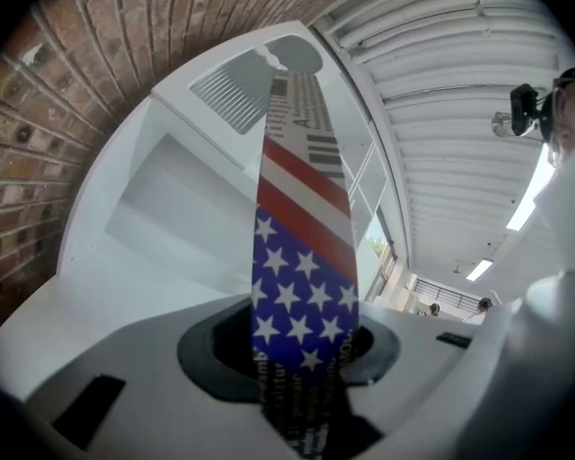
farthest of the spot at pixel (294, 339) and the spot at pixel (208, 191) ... The spot at pixel (208, 191).
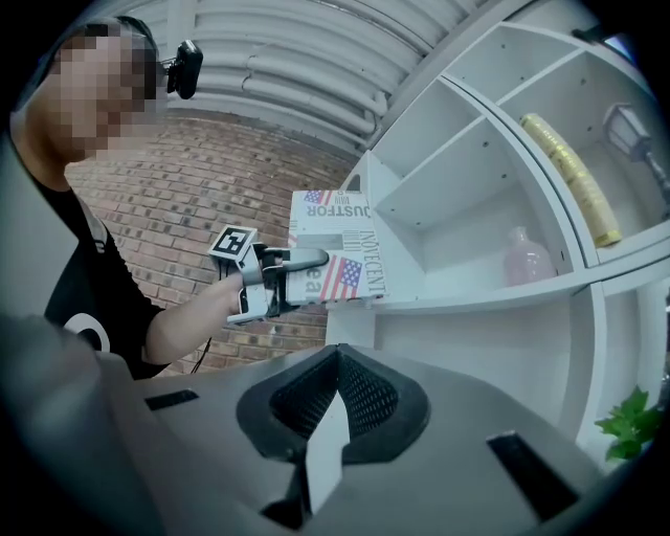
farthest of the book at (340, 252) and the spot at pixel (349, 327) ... The spot at pixel (349, 327).
